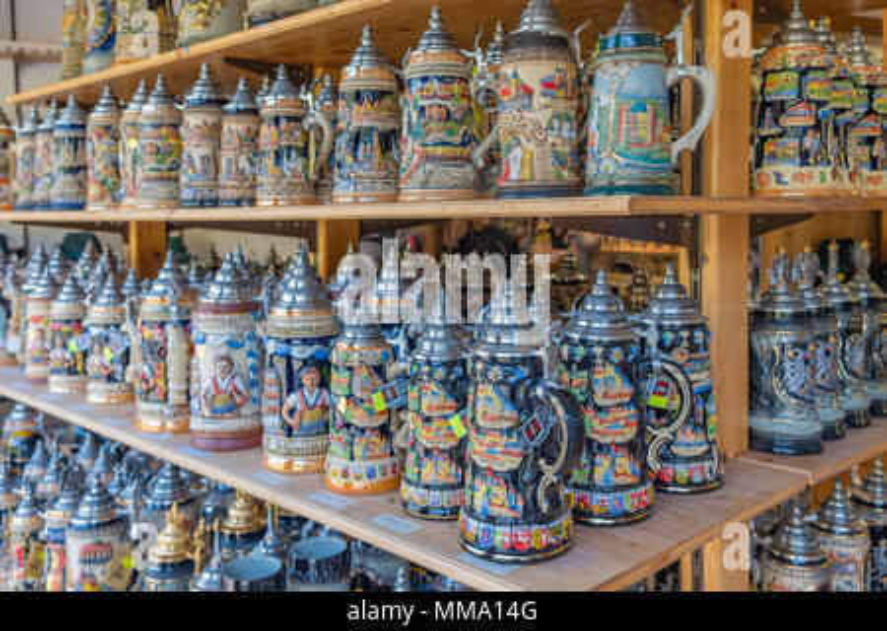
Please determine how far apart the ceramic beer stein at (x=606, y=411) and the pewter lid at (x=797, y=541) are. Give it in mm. About 350 mm
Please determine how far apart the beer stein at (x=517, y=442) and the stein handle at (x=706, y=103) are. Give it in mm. About 381 mm
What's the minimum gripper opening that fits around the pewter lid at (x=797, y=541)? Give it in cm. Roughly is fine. About 8 cm
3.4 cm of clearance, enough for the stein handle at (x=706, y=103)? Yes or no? No
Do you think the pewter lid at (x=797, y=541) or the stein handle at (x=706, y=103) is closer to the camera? The stein handle
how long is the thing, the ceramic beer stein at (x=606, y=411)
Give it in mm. About 249 mm
